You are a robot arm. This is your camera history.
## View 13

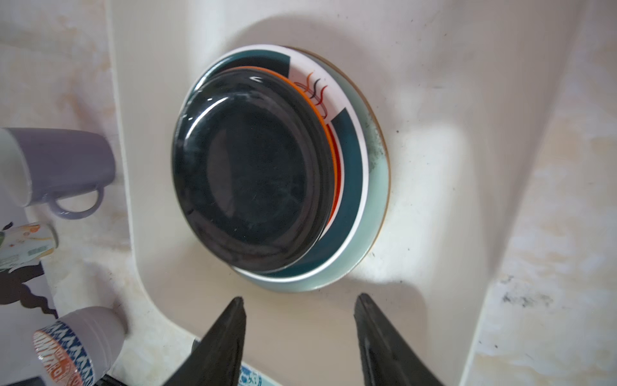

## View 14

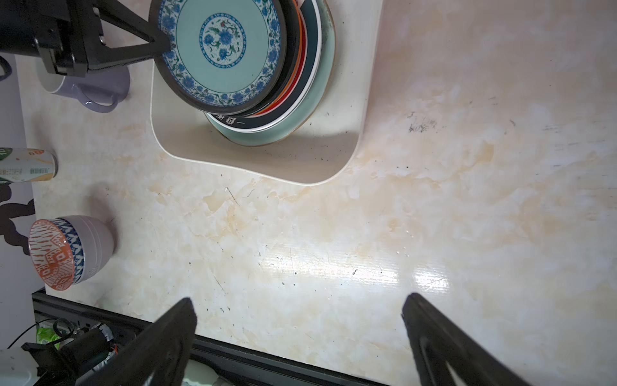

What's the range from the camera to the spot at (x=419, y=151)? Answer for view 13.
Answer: The depth is 162 mm.
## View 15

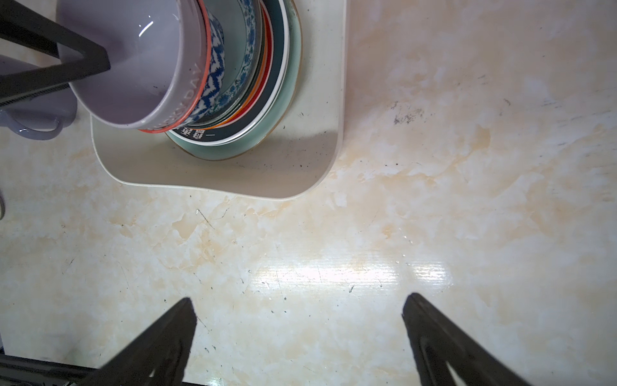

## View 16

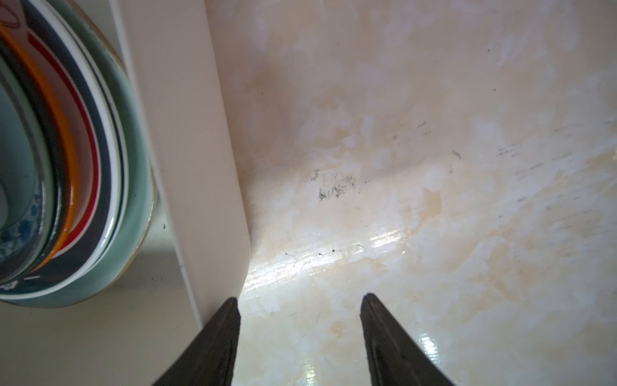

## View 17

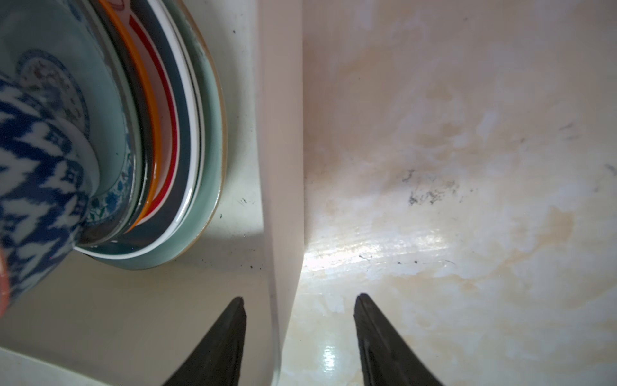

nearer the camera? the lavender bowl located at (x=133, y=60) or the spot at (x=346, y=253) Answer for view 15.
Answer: I'd say the lavender bowl located at (x=133, y=60).
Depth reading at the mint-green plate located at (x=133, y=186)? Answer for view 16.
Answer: It's about 124 mm away.
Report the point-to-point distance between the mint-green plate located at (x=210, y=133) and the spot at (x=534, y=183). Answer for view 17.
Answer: About 170 mm apart.
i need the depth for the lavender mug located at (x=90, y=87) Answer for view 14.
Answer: Around 335 mm.
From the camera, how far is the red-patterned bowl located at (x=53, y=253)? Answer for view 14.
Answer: Its depth is about 399 mm.
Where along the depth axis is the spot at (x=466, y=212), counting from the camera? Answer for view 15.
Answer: Approximately 201 mm.
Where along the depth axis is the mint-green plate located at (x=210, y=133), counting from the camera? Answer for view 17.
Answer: Its depth is about 112 mm.
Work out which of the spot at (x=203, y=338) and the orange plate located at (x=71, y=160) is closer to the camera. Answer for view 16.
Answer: The spot at (x=203, y=338) sits closer.
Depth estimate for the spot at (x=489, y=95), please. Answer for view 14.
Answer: The spot at (x=489, y=95) sits about 213 mm away.
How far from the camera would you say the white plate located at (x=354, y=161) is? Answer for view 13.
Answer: The depth is 149 mm.
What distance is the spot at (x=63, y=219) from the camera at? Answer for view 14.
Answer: Depth: 365 mm.
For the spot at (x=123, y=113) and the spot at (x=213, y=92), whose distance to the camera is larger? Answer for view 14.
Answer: That's the spot at (x=123, y=113).
